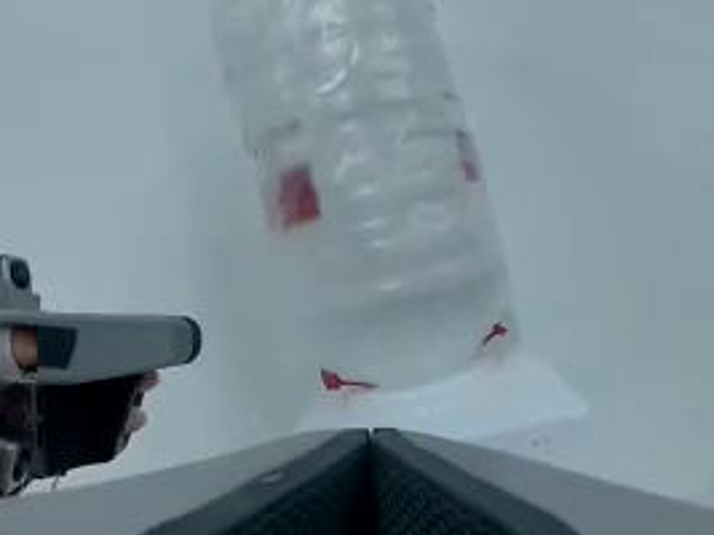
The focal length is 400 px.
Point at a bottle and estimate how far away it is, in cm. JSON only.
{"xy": [351, 183], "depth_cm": 37.3}
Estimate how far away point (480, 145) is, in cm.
62.0
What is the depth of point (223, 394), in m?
0.629
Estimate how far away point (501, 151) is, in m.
0.618
